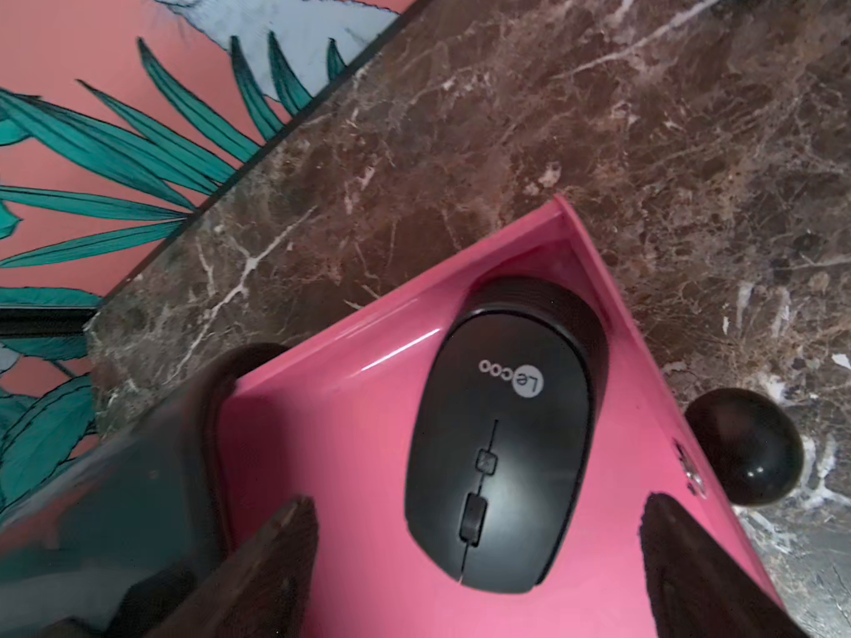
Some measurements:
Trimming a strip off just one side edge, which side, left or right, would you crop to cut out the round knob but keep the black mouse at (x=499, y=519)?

right

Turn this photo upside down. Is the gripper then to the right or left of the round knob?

right

